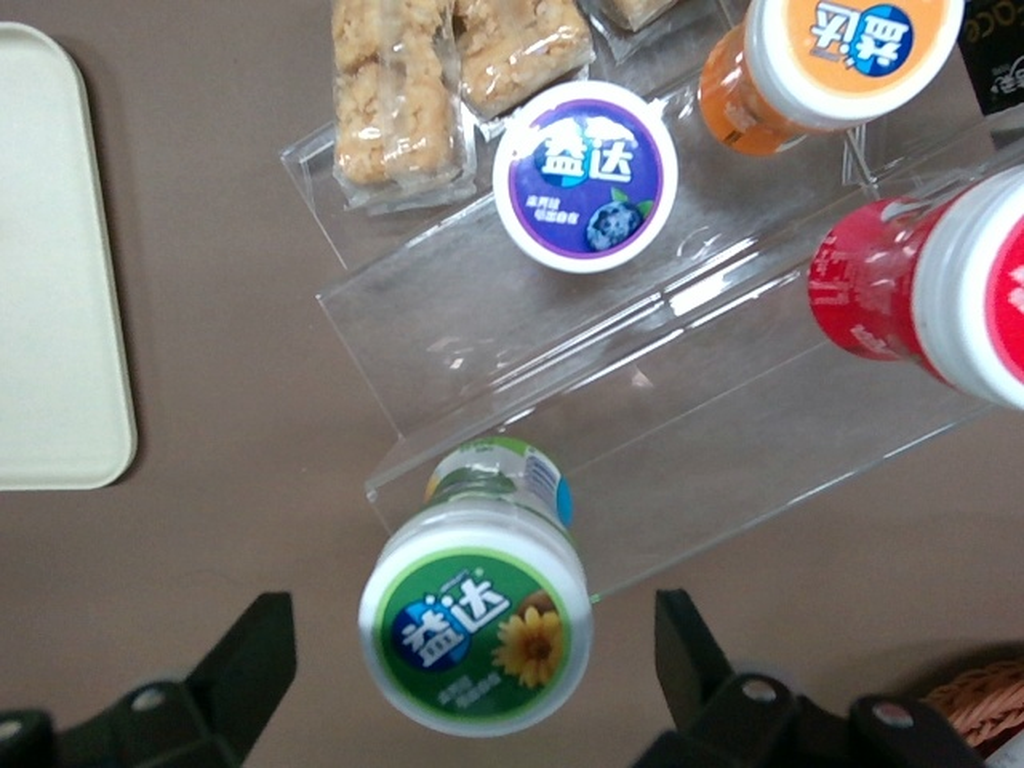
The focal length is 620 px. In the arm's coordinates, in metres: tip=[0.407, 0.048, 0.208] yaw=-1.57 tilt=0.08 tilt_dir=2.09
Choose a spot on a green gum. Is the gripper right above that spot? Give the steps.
Green gum: at (476, 616)
Where the gripper would land: (480, 596)
Error right in the picture ~ 0.001 m
Error up in the picture ~ 0.004 m
Picture right, in the arm's axes = (cos(yaw), sin(yaw)) = (cos(-1.57), sin(-1.57)) = (0.001, -1.000)
Picture up, in the arm's axes = (-sin(yaw), cos(yaw)) = (1.000, 0.001)
Move = error right * picture right + error up * picture up = 0.001 * (0.001, -1.000) + 0.004 * (1.000, 0.001) = (0.004, -0.001) m
Goal = tip + move = (0.407, 0.048) + (0.004, -0.001) = (0.411, 0.047) m
Distance to move = sqrt(0.004**2 + (-0.001)**2) = 0.004 m
Lined up (within 0.02 m)? 0.004 < 0.02, so yes
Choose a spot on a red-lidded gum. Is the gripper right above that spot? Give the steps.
Red-lidded gum: at (944, 288)
Where the gripper would land: (480, 596)
Error right in the picture ~ 0.101 m
Error up in the picture ~ 0.075 m
Picture right, in the arm's axes = (cos(yaw), sin(yaw)) = (cos(-1.57), sin(-1.57)) = (0.001, -1.000)
Picture up, in the arm's axes = (-sin(yaw), cos(yaw)) = (1.000, 0.001)
Move = error right * picture right + error up * picture up = 0.101 * (0.001, -1.000) + 0.075 * (1.000, 0.001) = (0.075, -0.101) m
Goal = tip + move = (0.407, 0.048) + (0.075, -0.101) = (0.482, -0.053) m
Distance to move = sqrt(0.075**2 + (-0.101)**2) = 0.126 m
Lined up (within 0.02 m)? 0.126 >= 0.02, so no
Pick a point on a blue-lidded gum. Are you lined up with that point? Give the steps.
Blue-lidded gum: at (586, 173)
Where the gripper would land: (480, 596)
Error right in the picture ~ 0.028 m
Error up in the picture ~ 0.109 m
Picture right, in the arm's axes = (cos(yaw), sin(yaw)) = (cos(-1.57), sin(-1.57)) = (0.001, -1.000)
Picture up, in the arm's axes = (-sin(yaw), cos(yaw)) = (1.000, 0.001)
Move = error right * picture right + error up * picture up = 0.028 * (0.001, -1.000) + 0.109 * (1.000, 0.001) = (0.109, -0.028) m
Goal = tip + move = (0.407, 0.048) + (0.109, -0.028) = (0.516, 0.020) m
Distance to move = sqrt(0.109**2 + (-0.028)**2) = 0.113 m
Lined up (within 0.02 m)? 0.113 >= 0.02, so no
